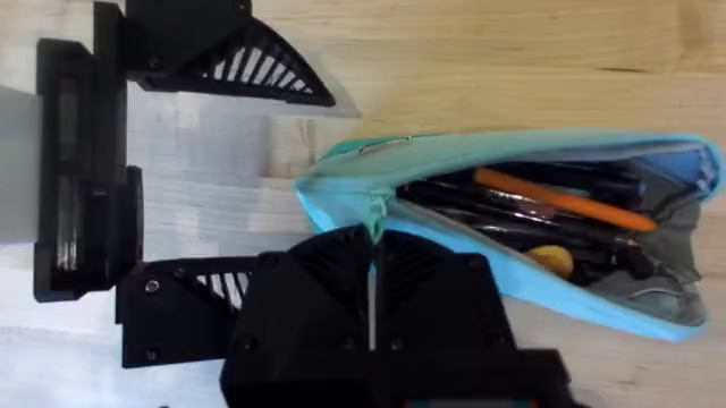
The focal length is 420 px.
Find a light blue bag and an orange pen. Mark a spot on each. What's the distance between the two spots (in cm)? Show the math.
Light blue bag: pixel (374, 159), depth ≈ 22.7 cm
Orange pen: pixel (567, 201), depth ≈ 24.7 cm
Difference in the image plane ≈ 11.7 cm
Depth difference = 24.7 - 22.7 = 2.0 cm
Distance = √(difference in the image plane² + depth difference²) = √(11.7² + 2.0²) = 11.9 cm
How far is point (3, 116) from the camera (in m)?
0.135
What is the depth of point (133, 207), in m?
0.196
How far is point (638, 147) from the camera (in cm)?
20.0
